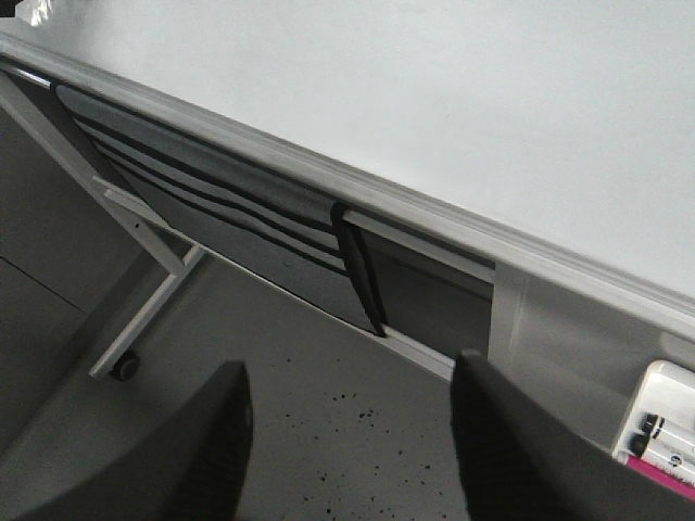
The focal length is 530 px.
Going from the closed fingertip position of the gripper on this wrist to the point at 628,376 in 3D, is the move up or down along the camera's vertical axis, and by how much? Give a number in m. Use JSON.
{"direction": "down", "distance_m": 0.063}

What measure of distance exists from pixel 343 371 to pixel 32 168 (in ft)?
2.21

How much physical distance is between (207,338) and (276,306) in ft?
0.55

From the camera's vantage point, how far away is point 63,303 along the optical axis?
109.2 cm

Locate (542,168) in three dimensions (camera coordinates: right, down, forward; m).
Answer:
(0.089, -0.037, 0.249)

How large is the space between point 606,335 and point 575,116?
0.20 metres

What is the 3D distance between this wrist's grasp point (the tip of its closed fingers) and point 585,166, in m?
0.17

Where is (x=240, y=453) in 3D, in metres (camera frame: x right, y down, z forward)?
(-0.021, 0.039, 0.103)

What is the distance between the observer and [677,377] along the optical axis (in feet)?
1.14

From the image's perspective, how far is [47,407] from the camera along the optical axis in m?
1.17

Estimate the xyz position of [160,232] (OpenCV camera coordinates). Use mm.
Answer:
(-397, -34, 1103)

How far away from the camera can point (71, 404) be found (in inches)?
46.45

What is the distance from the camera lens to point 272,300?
1204 mm

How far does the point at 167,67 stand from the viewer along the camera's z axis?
361 mm

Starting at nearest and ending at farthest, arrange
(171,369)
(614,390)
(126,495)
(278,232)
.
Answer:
(126,495)
(614,390)
(278,232)
(171,369)

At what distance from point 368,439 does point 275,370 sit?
246mm

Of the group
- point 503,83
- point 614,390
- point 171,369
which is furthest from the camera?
point 171,369

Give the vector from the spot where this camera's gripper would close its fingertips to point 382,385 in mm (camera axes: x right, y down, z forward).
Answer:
(61, 242, 947)

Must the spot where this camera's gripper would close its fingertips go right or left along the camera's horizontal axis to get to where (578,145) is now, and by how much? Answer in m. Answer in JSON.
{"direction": "right", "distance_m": 0.099}

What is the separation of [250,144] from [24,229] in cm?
78.2

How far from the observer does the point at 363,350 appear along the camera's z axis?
110.8 cm

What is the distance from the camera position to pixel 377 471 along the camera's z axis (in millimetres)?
984

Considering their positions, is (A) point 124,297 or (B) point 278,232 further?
(A) point 124,297

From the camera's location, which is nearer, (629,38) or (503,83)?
(629,38)

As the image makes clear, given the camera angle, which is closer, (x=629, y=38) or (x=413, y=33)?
(x=629, y=38)

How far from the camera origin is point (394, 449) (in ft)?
3.27

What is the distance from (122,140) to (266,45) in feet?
1.14
